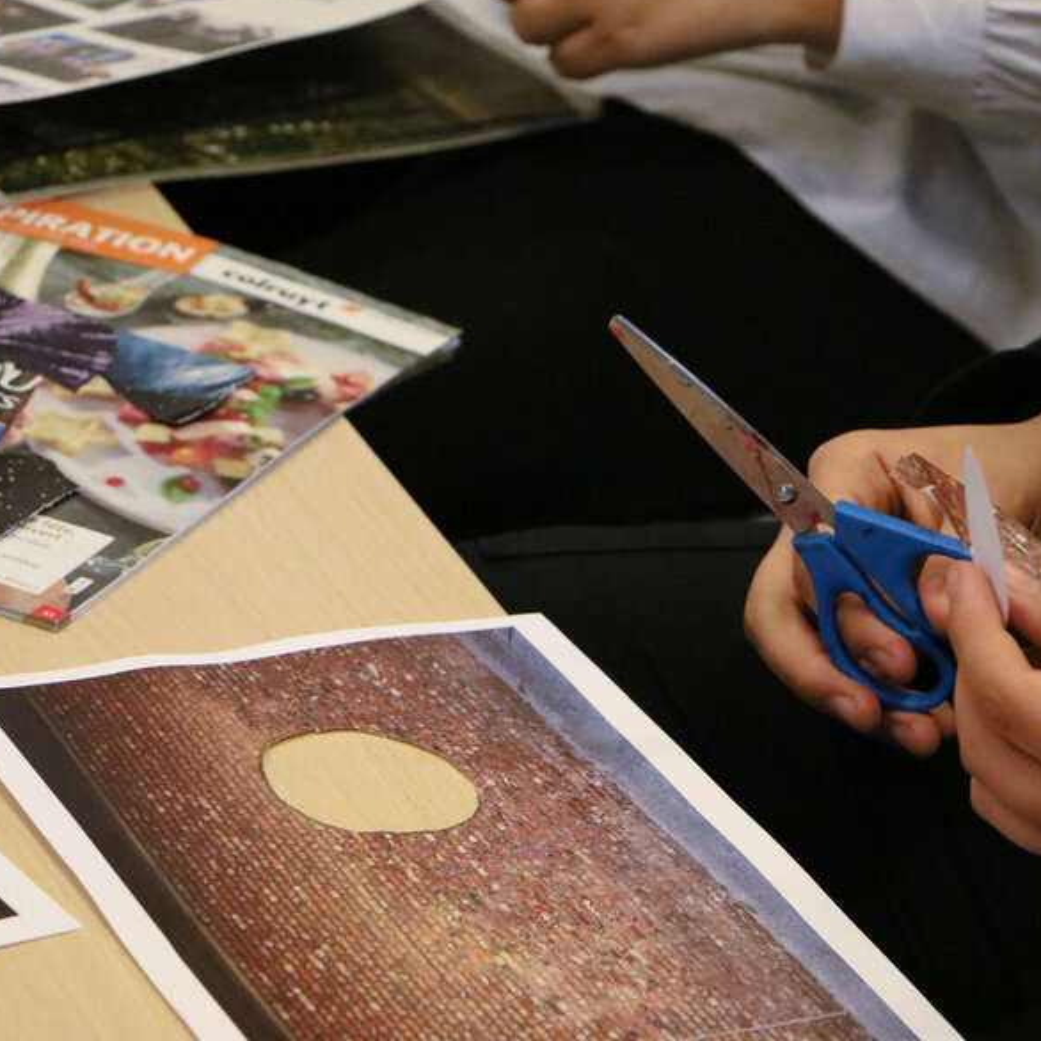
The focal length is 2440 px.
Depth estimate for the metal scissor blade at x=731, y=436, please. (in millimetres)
774 millimetres
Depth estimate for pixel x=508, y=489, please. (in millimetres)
1143 millimetres
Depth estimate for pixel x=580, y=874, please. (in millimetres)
679 millimetres
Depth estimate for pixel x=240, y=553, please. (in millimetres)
778 millimetres
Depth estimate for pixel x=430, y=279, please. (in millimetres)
1134 millimetres
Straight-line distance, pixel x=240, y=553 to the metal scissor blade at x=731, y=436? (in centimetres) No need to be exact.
16 centimetres
